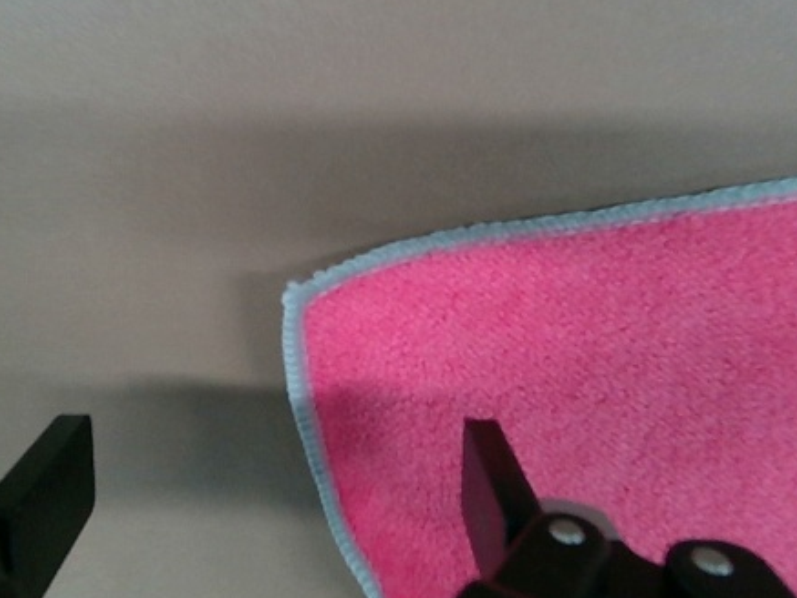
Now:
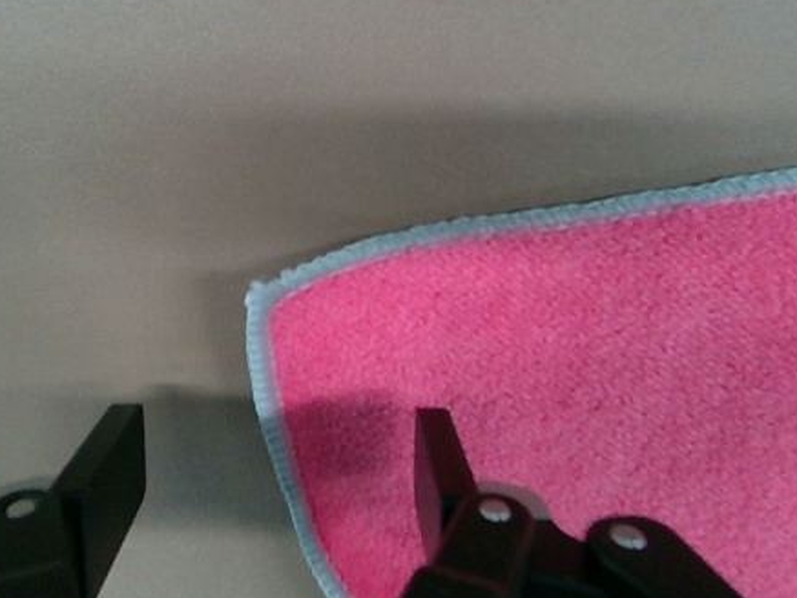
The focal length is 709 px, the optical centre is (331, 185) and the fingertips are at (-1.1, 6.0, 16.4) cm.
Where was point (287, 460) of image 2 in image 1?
[317, 447]
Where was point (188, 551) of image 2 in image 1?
[223, 532]
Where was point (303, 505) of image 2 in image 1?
[331, 489]
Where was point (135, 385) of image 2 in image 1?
[175, 376]
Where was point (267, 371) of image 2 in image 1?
[300, 364]
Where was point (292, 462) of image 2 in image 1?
[322, 448]
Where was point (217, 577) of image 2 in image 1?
[250, 555]
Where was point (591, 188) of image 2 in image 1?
[598, 197]
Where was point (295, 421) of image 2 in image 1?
[324, 411]
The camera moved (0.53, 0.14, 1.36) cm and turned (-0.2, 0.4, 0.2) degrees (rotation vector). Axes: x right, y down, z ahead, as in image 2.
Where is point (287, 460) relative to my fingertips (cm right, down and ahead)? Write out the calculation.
In image 1: (317, 447)
Lens distortion: small
With the camera's turn undone = (317, 447) rotated by (0.2, -0.4, -0.2) degrees = (313, 444)
Disparity in x = 313 - 287 = 26 px
Pixels from centre = 313 - 331 = -18 px
Depth = (focal length × move right - pixels from centre × move ahead) / disparity = (709 × 0.53 - (-18) × 1.36) / 26 = (375.77 - (-24.48)) / 26 = 400.25 / 26 = 15.4 cm
Right of the camera = (x - centre x) × depth / focal length = (287 - 331) × 15.4 / 709 = -1.0 cm
Down from the camera = (y - centre y) × depth / focal length = (460 - 185) × 15.4 / 709 = 6.0 cm
From the fingertips = (right, down, depth) - fingertips = (-1.0, 6.0, 15.4) - (-1.1, 6.0, 16.4) = (0.1, 0.0, -1.0) cm
Would the fingertips close on that exact spot? yes
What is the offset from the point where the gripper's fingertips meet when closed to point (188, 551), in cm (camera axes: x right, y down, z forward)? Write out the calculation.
In image 1: (223, 532)
Lens distortion: small
With the camera's turn undone = (223, 532) rotated by (0.2, -0.4, -0.2) degrees = (219, 530)
Disparity in x = 219 - 188 = 31 px
Pixels from centre = 219 - 331 = -112 px
Depth = (focal length × move right - pixels from centre × move ahead) / disparity = (709 × 0.53 - (-112) × 1.36) / 31 = (375.77 - (-152.32)) / 31 = 528.09 / 31 = 17.0 cm
Right of the camera = (x - centre x) × depth / focal length = (188 - 331) × 17.0 / 709 = -3.4 cm
Down from the camera = (y - centre y) × depth / focal length = (551 - 185) × 17.0 / 709 = 8.8 cm
From the fingertips = (right, down, depth) - fingertips = (-3.4, 8.8, 17.0) - (-1.1, 6.0, 16.4) = (-2.3, 2.8, 0.6) cm
Would the fingertips close on that exact spot? no
